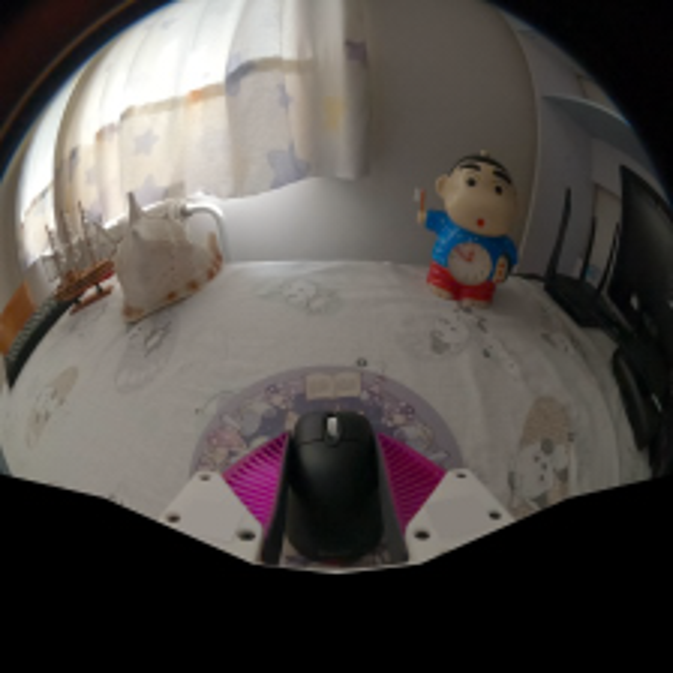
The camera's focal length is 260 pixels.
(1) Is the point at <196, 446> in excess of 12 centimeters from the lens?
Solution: yes
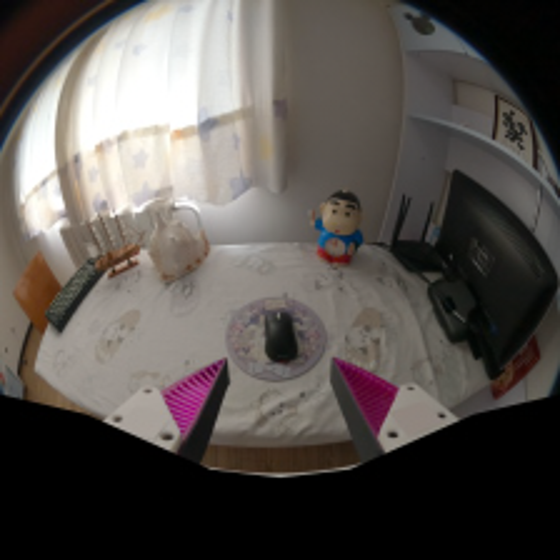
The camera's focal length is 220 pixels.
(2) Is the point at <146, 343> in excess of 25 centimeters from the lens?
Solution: yes
